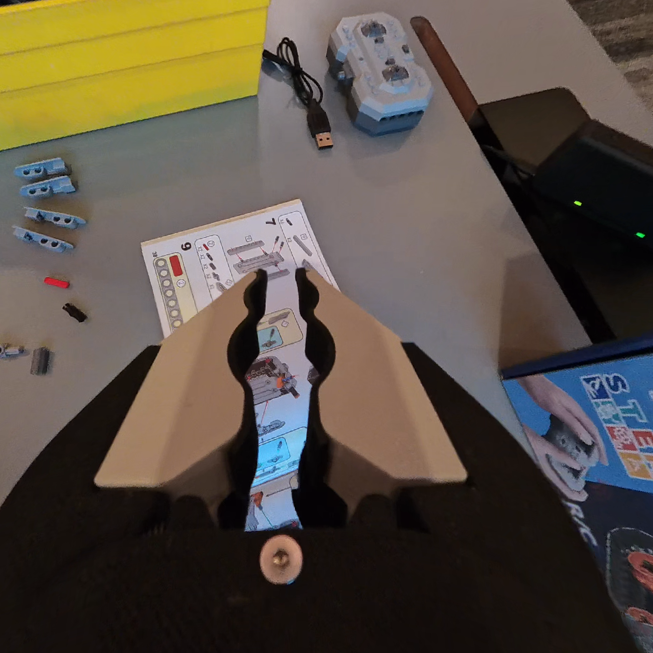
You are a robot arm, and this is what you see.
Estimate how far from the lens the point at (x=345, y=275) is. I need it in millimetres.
272
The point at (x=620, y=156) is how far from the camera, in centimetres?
26.5
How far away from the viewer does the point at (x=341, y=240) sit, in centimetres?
27.9
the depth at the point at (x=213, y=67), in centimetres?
25.4
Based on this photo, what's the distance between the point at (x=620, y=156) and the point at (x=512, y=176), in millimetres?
75
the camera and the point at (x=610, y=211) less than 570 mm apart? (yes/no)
yes
